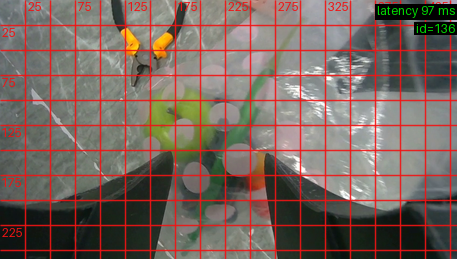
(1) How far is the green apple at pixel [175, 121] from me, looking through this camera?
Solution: Close to 22.2cm.
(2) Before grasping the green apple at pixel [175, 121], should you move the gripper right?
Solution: No.
